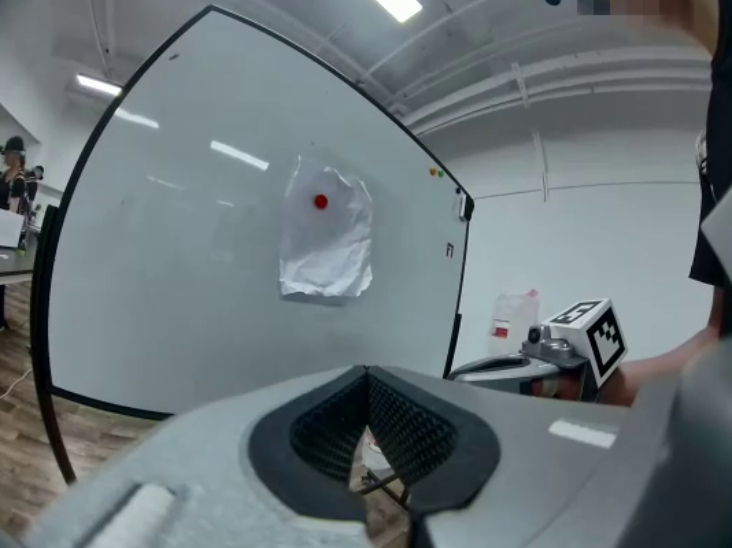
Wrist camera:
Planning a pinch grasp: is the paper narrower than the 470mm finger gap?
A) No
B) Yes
B)
